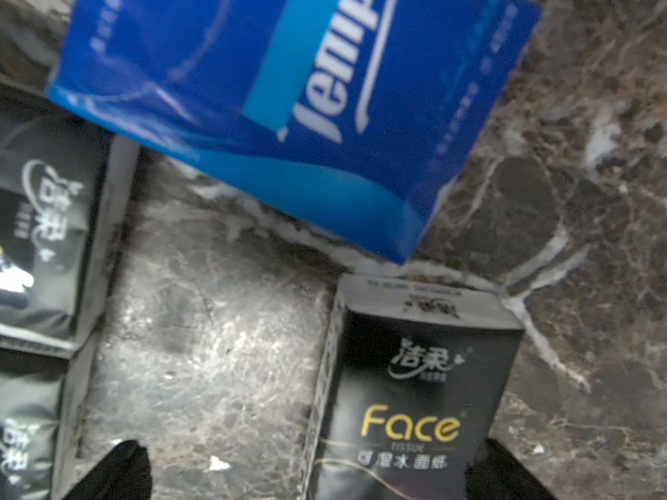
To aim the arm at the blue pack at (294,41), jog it 0.1in left and 3.3in up.
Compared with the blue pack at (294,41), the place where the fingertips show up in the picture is lower.
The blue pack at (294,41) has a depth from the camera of 2.7in.
